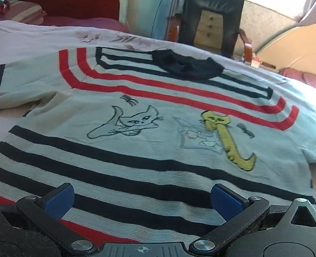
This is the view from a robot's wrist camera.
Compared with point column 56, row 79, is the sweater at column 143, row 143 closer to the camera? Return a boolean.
true
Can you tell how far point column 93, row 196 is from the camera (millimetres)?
approx. 200 millimetres
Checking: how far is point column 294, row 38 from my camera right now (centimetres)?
approx. 136.0 centimetres
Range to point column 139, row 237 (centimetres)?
approx. 17.6 centimetres
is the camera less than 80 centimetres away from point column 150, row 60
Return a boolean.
true
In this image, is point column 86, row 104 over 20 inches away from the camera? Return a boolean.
false
